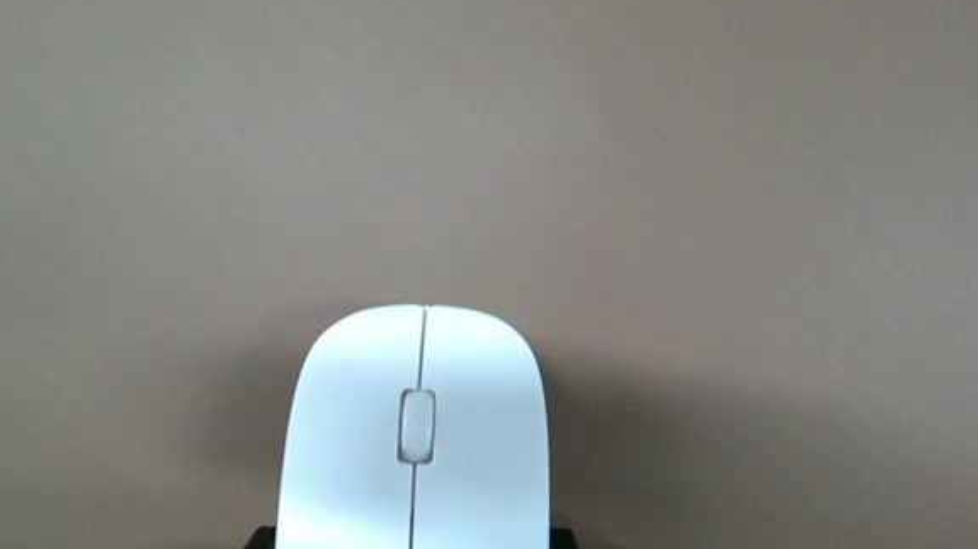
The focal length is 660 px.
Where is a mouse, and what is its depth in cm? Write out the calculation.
Position in the image: (412, 526)
Opposite edges: (277, 506), (547, 511)
Span in the image = sqrt((547 - 277)**2 + (511 - 506)**2) = 270 px
Actual span ~ 5.6 cm
Depth = focal length * actual span / span in the image = 660 * 5.6 / 270 = 13.7 cm
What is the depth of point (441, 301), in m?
0.174
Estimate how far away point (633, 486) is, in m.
0.178
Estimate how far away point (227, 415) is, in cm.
17.5
